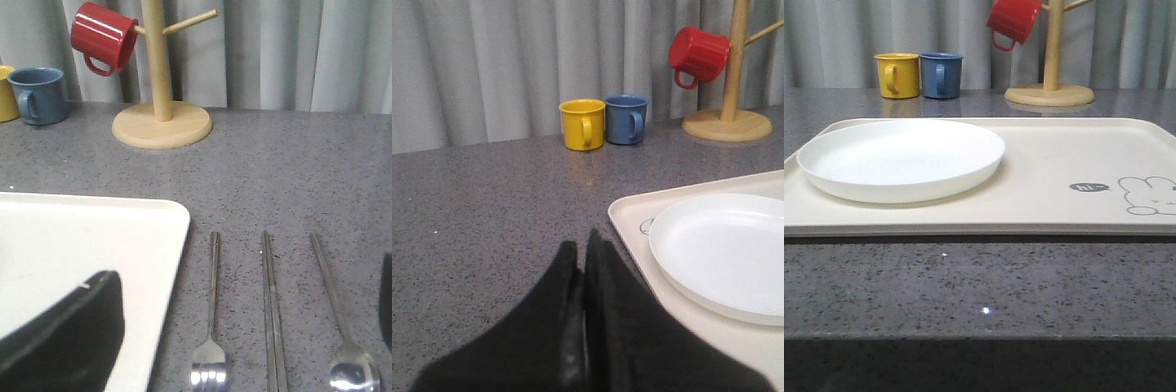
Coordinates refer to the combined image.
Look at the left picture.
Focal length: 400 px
Give the distance from the end effector fingertips to the fork seen at 212,319. Answer in cm. Leave out the unit. Answer: 22.6
From the wrist camera view, how far is the spoon seen at 340,328 from the fingertips (cm)? Leave out the unit. Answer: 23.8
